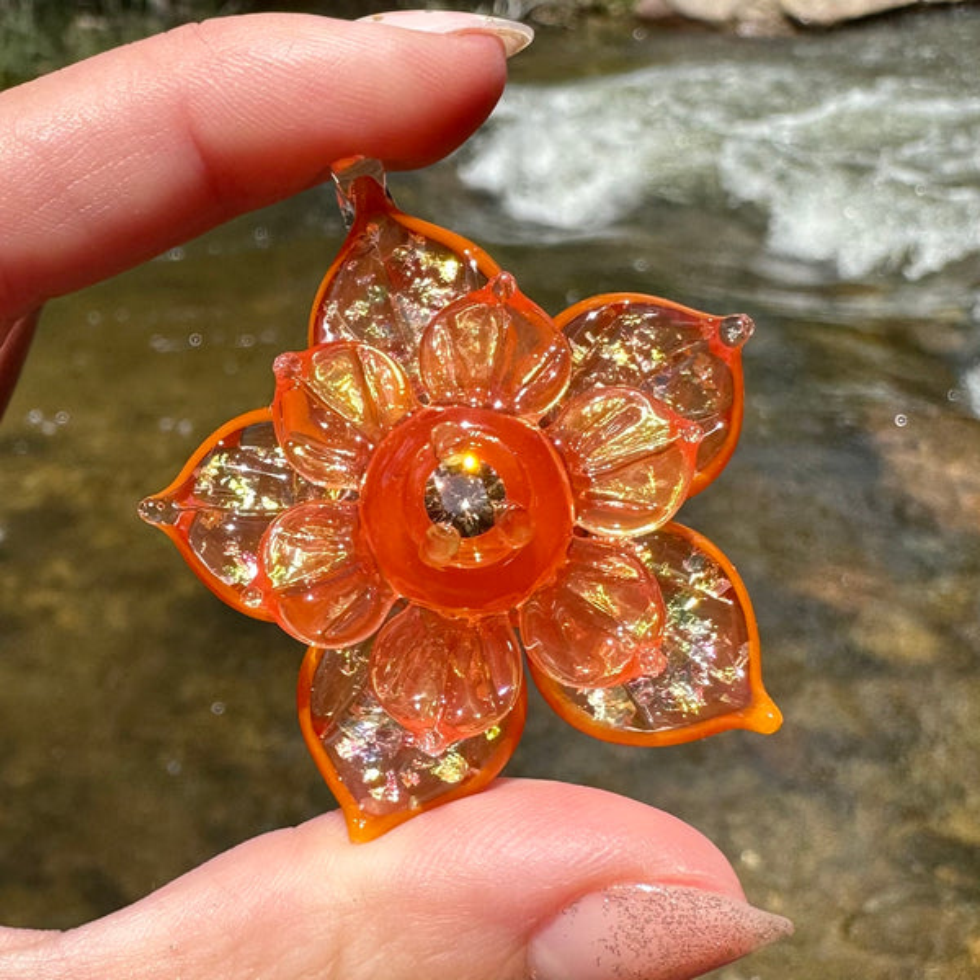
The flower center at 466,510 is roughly 17 millimetres across.
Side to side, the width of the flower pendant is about 46 millimetres.
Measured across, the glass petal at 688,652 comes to 17 millimetres.
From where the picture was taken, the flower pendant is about 126 millimetres away.
